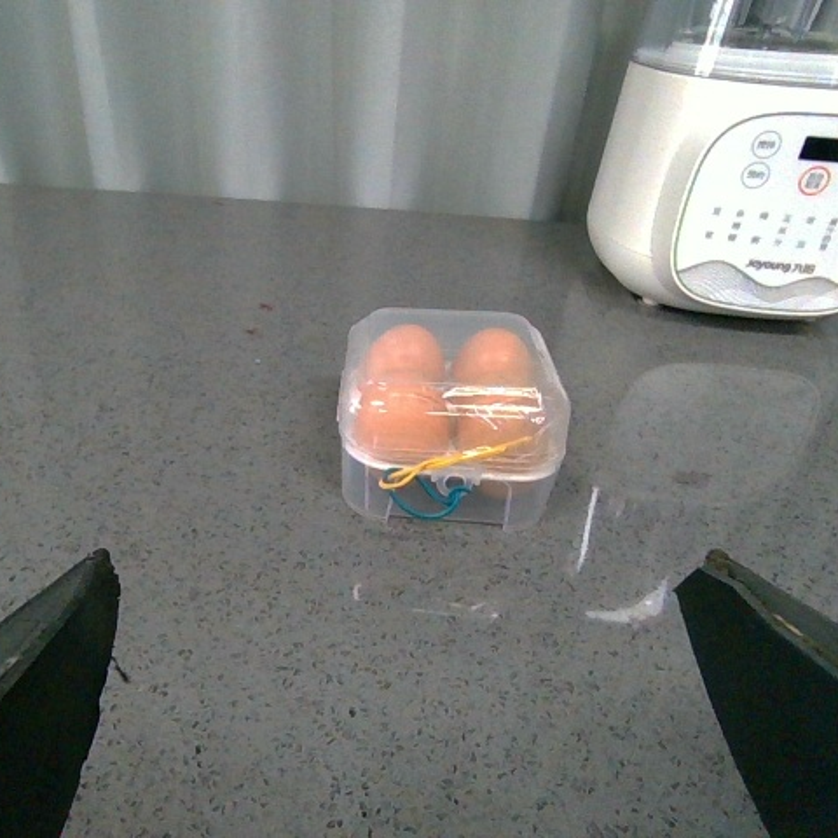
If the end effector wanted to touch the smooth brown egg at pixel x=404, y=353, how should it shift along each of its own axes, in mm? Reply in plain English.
Shift 24 mm to the right, 65 mm down and 227 mm forward.
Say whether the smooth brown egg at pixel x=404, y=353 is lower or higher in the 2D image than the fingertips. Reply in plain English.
In the 2D image, the smooth brown egg at pixel x=404, y=353 appears higher than the fingertips.
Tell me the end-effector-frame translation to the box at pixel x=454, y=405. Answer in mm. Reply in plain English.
Using the gripper's own axes, the move from the fingertips to the box at pixel x=454, y=405 is 42 mm to the right, 70 mm down and 184 mm forward.
